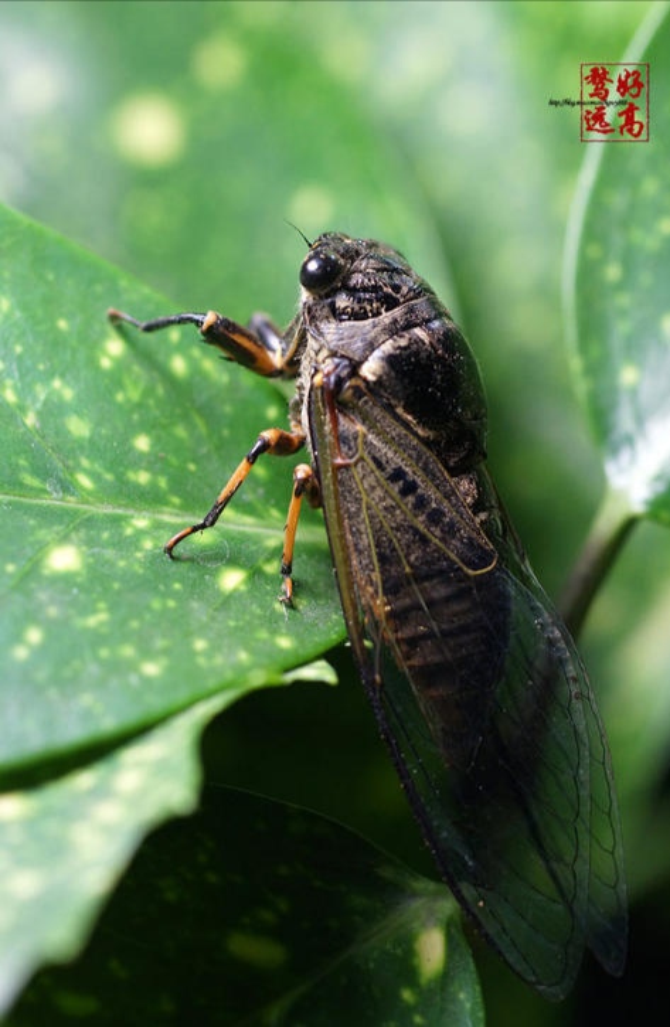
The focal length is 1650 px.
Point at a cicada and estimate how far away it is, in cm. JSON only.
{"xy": [444, 606], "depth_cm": 7.7}
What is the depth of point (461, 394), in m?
0.081
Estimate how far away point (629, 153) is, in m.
0.083
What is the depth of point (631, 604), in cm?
9.4
